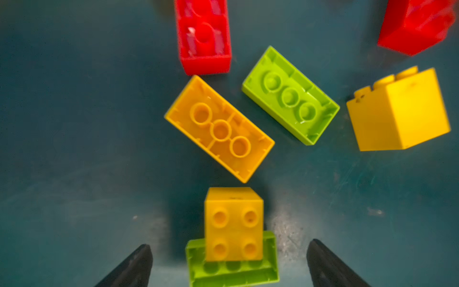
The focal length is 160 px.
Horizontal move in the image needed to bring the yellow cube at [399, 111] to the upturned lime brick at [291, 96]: left.
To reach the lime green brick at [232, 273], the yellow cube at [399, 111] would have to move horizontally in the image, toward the left.
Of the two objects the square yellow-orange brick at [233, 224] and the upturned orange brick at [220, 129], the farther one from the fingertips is the upturned orange brick.
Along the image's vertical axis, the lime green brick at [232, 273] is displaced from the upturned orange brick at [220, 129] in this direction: down.
